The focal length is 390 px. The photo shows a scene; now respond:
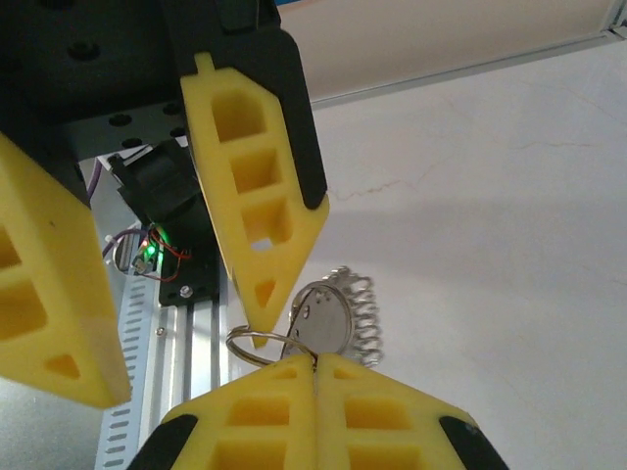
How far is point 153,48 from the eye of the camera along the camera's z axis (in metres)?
0.10

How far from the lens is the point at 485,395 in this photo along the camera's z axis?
333 millimetres

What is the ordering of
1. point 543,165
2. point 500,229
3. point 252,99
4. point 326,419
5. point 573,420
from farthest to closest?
point 543,165 > point 500,229 > point 573,420 > point 252,99 > point 326,419

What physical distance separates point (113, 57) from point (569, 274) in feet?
1.43

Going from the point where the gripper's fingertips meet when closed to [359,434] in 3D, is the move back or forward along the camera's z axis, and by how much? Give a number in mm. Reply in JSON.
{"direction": "back", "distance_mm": 35}

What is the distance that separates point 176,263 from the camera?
46.2 cm

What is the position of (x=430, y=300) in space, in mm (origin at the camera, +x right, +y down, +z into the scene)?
(122, 67, 395)

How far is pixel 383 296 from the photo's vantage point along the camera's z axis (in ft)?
1.33

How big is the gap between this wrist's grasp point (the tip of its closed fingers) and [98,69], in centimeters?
9.3

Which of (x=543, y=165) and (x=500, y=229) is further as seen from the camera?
(x=543, y=165)

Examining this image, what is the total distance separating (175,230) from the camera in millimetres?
442

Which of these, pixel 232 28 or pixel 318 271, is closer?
pixel 232 28

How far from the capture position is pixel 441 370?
0.35 metres

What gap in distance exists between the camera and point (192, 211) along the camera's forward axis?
0.44 meters

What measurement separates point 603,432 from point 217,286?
378 millimetres

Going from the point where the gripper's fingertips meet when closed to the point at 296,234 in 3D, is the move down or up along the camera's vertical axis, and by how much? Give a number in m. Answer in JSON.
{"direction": "up", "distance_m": 0.034}

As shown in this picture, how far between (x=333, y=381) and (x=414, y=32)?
2.348 ft

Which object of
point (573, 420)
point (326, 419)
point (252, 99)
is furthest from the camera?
point (573, 420)

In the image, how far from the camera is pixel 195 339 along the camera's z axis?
408 mm

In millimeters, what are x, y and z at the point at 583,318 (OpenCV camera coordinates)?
(257, 79, 360)

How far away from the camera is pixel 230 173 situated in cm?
8.5

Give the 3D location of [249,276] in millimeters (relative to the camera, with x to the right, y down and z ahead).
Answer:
(-14, 10, 88)

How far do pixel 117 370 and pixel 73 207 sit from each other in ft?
0.15

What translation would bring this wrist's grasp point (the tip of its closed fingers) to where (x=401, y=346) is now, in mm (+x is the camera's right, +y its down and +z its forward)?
(85, 74, 277)

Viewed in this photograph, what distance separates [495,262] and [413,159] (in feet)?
0.60

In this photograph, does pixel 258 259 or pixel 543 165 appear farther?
pixel 543 165

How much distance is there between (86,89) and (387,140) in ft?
1.62
